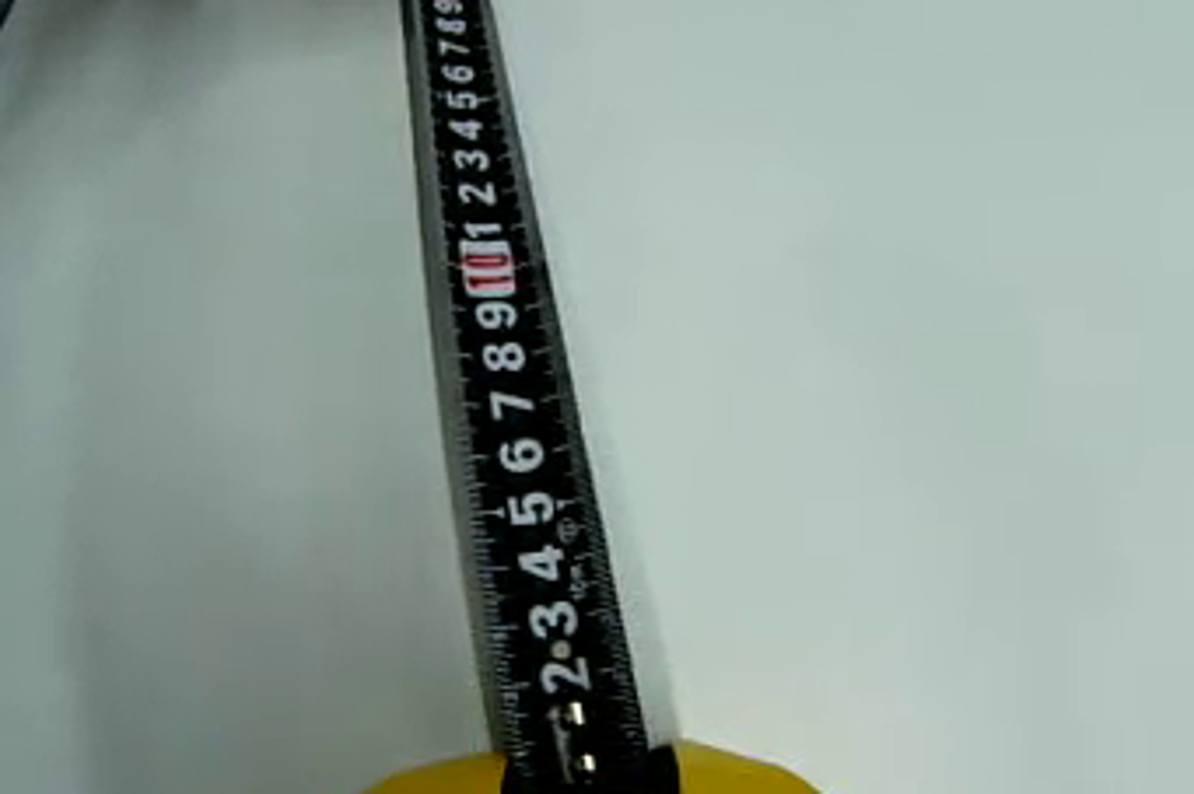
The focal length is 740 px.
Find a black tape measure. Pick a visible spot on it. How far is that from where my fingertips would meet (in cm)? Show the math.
Where the fingertips would meet: pixel (616, 717), depth ≈ 12.5 cm
Black tape measure: pixel (547, 603), depth ≈ 11.2 cm
Ahead = object depth - fingertip depth = 11.2 - 12.5 = -1.3 cm
Right of the fingertips ≈ -1.1 cm
Down from the fingertips ≈ -2.7 cm
Total distance = sqrt(ahead^2 + right^2 + down^2) = sqrt((-1.3)^2 + (-1.1)^2 + (-2.7)^2) = 3.2 cm
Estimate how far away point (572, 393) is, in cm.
12.8
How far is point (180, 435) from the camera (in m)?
0.144
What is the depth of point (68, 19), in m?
0.195
